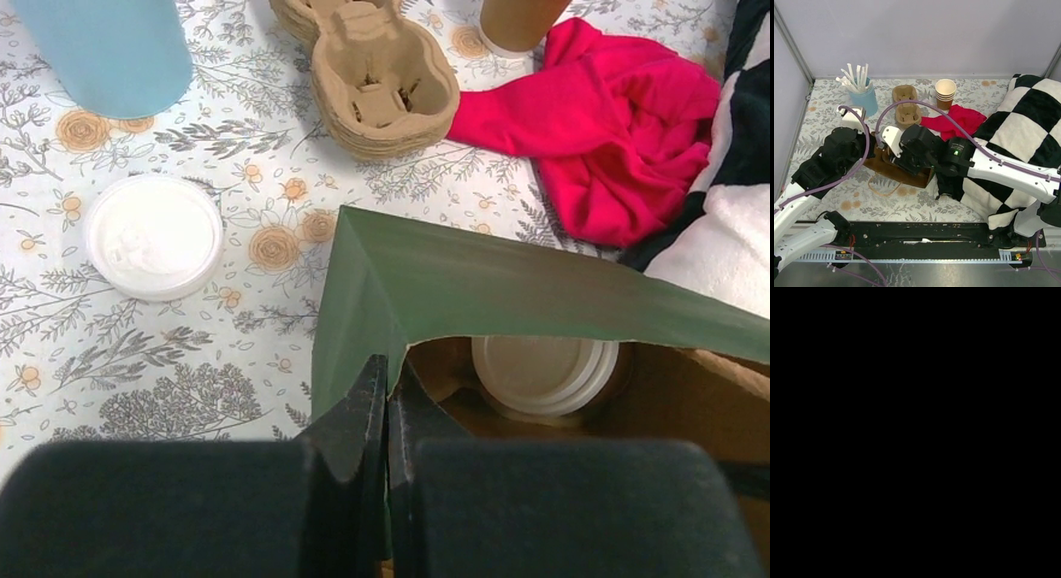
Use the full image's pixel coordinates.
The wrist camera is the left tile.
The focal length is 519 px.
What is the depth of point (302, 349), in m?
0.396
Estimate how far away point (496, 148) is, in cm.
47.1
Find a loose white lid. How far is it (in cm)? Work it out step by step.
Location: (154, 235)
Opposite edges: (153, 174), (153, 301)
Apparent size = 301 − 174 = 127 px
Actual size ≈ 9.4 cm
Distance from the camera = focal length × actual size / apparent size = 519 × 9.4 / 127 = 38.4 cm
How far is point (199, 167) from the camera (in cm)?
42.3
